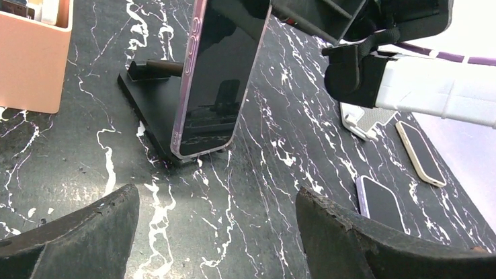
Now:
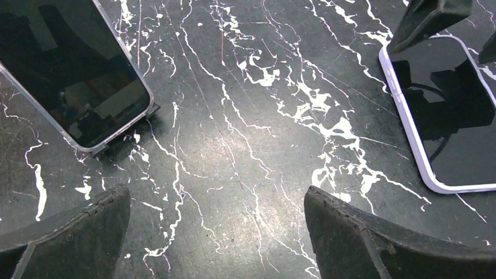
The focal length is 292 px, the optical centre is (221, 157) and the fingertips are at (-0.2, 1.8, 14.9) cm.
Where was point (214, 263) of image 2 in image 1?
out of view
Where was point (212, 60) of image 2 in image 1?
[255, 130]
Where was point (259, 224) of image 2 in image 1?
[283, 262]
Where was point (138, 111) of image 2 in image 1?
[219, 143]
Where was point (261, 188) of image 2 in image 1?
[284, 236]
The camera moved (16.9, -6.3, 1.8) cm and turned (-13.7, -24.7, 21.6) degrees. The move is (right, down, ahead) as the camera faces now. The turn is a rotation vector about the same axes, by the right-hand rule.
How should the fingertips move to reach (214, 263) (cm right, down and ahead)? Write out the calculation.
Match in image 1: out of view, so can't triangulate
Estimated depth ≈ 21.5 cm
Right of the camera = (x - centre x) × depth / focal length = (214 - 221) × 21.5 / 292 = -0.5 cm
Down from the camera = (y - centre y) × depth / focal length = (263 - 157) × 21.5 / 292 = 7.8 cm
From the fingertips = (right, down, depth) - fingertips = (-0.5, 7.8, 21.5) - (-0.2, 1.8, 14.9) = (-0.3, 6.0, 6.6) cm
Between the fingers? no
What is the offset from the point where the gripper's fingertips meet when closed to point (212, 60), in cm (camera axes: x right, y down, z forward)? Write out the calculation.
Match in image 1: (255, 130)
Lens distortion: small
With the camera's turn undone = (255, 130) rotated by (13.7, 24.7, -21.6) degrees = (372, 6)
Shift in x = 372 - 212 = 160 px
Pixels from centre = 372 - 221 = 151 px
Depth = (focal length × move right - pixels from centre × move ahead) / shift = (292 × 16.9 - 151 × 1.8) / 160 = (4934.8 - 271.8) / 160 = 4663 / 160 = 29.1 cm
Right of the camera = (x - centre x) × depth / focal length = (212 - 221) × 29.1 / 292 = -0.9 cm
Down from the camera = (y - centre y) × depth / focal length = (60 - 157) × 29.1 / 292 = -9.7 cm
From the fingertips = (right, down, depth) - fingertips = (-0.9, -9.7, 29.1) - (-0.2, 1.8, 14.9) = (-0.7, -11.5, 14.2) cm
Between the fingers? no
